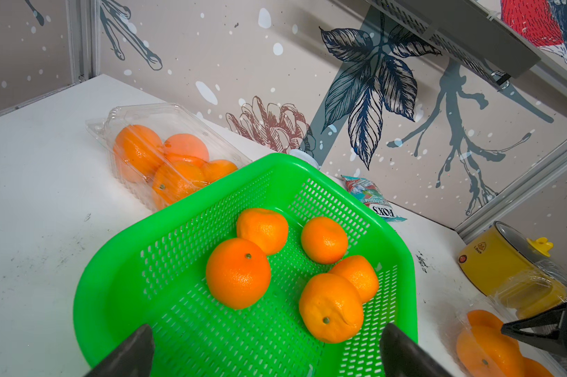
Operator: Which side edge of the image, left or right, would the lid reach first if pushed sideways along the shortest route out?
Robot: right
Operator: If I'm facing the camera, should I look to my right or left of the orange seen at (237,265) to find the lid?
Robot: left
